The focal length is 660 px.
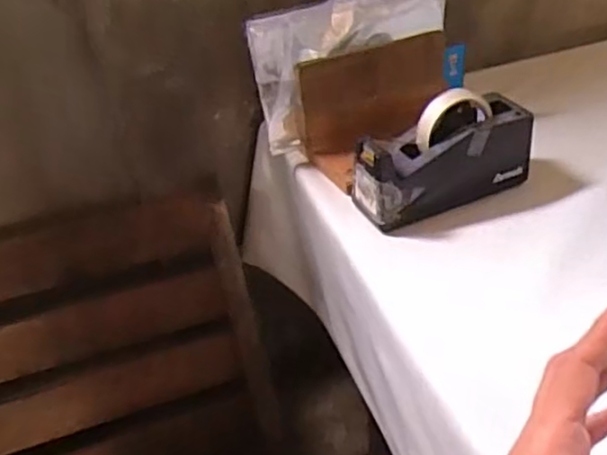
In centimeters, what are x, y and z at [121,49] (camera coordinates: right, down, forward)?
(-24.8, -24.3, 92.3)

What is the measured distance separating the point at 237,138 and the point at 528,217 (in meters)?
0.485

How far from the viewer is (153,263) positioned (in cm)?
111.1

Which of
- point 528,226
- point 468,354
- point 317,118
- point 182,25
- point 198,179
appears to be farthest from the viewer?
point 198,179

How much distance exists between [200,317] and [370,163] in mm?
572

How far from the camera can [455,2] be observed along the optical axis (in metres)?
1.067

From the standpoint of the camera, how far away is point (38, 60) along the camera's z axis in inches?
39.22

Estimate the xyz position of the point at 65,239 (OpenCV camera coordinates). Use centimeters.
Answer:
(-35.9, 1.8, 102.4)

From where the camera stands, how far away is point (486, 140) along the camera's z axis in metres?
0.710

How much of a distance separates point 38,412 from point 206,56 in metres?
0.611

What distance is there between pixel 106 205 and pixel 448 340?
63.0 centimetres

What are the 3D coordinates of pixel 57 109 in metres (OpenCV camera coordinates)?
(-0.368, -0.177, 1.017)

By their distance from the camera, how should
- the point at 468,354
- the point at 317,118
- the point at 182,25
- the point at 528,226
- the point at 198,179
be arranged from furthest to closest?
the point at 198,179, the point at 182,25, the point at 317,118, the point at 528,226, the point at 468,354

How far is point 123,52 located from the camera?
92.7 cm

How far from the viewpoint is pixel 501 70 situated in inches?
38.63

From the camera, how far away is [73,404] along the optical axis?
1098mm

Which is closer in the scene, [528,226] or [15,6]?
[528,226]

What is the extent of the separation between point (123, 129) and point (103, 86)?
0.069 m

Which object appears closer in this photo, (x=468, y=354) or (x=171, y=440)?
(x=468, y=354)

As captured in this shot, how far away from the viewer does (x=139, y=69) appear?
94.6 centimetres

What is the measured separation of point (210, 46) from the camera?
0.954 m

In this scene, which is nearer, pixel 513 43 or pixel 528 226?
pixel 528 226

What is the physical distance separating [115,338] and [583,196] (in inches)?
30.00
